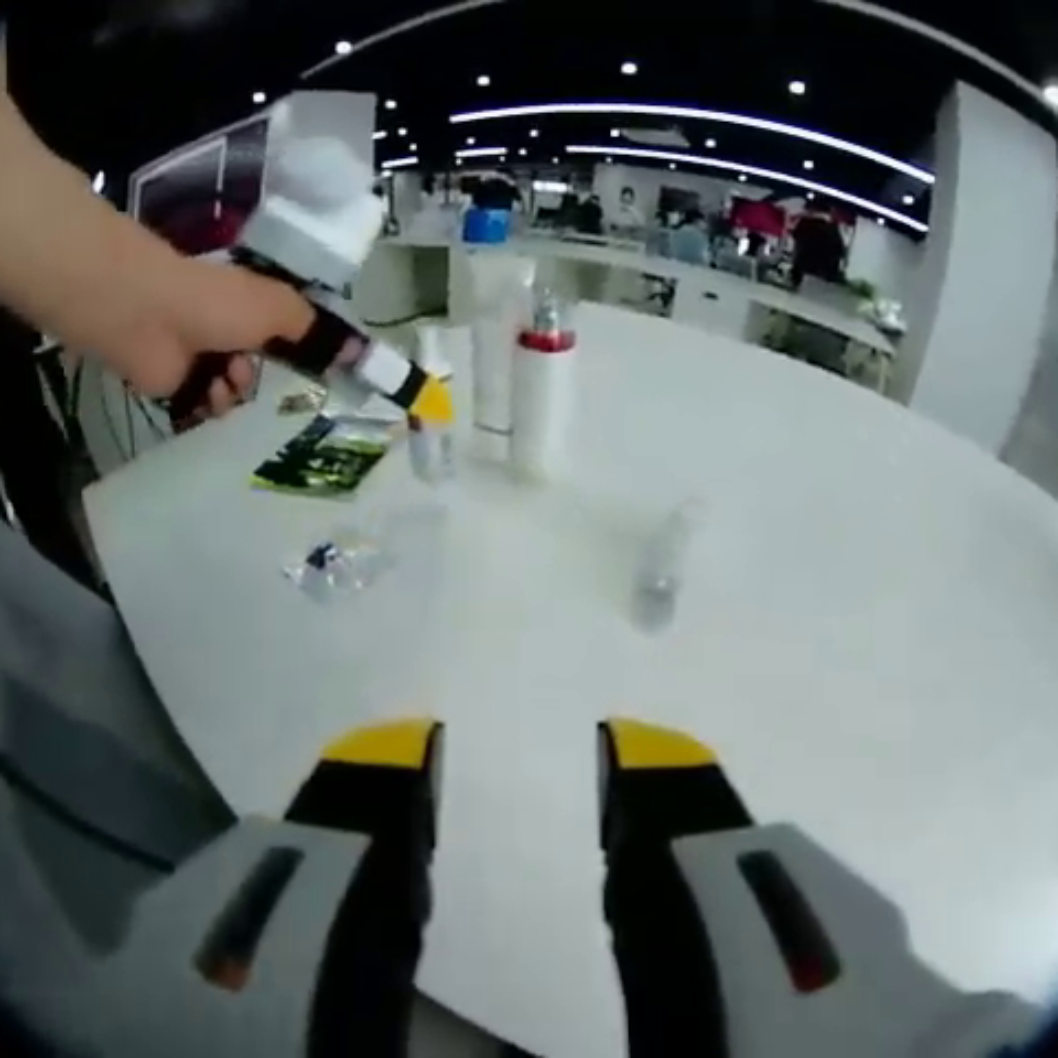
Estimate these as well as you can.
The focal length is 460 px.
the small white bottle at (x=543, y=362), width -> 5 centimetres.
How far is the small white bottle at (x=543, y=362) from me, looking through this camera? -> 33 centimetres.
